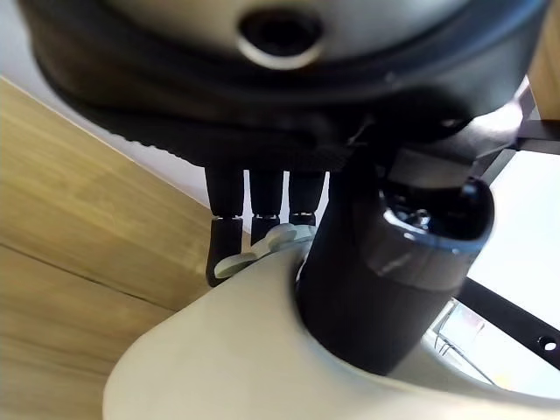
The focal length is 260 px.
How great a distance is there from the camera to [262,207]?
155 millimetres

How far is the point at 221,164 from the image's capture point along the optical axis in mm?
69

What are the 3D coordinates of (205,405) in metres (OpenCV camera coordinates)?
(-0.022, 0.047, 0.068)

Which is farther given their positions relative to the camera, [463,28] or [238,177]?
[238,177]

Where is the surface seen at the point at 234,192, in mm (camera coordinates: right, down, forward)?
(-31, -15, 141)

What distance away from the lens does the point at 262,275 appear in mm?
86

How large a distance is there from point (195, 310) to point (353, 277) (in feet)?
0.201

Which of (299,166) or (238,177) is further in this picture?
(238,177)

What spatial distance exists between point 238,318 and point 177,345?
2.9 cm

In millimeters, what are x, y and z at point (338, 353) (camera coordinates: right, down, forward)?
(12, 35, 70)

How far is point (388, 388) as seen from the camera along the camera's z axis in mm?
61

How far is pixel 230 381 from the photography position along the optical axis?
2.62 inches

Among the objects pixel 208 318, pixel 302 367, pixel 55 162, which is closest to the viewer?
pixel 302 367

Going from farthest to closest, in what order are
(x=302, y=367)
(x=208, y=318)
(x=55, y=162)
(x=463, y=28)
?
(x=55, y=162), (x=208, y=318), (x=302, y=367), (x=463, y=28)

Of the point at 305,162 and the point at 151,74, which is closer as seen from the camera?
the point at 151,74

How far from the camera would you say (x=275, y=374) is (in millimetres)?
63

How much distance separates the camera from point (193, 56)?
43 mm

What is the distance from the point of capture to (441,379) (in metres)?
0.067

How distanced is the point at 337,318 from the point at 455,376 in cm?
3.4

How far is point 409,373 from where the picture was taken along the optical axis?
0.068 metres

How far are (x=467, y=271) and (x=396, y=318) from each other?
0.75 inches
